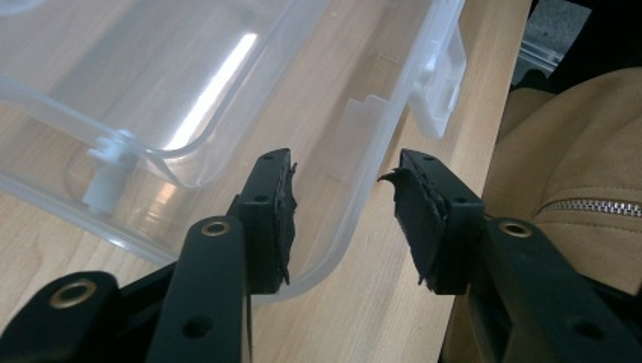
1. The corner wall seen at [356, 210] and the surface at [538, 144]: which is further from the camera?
The surface at [538, 144] sits farther back.
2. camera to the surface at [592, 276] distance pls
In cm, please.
18.2 centimetres or so.
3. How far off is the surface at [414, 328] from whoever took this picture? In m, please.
I'd estimate 0.211 metres.
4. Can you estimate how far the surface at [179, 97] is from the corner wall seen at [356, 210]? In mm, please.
About 183 millimetres, straight-line.
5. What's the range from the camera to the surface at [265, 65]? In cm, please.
Roughly 26.5 centimetres from the viewpoint.
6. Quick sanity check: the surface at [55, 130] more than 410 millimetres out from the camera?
no
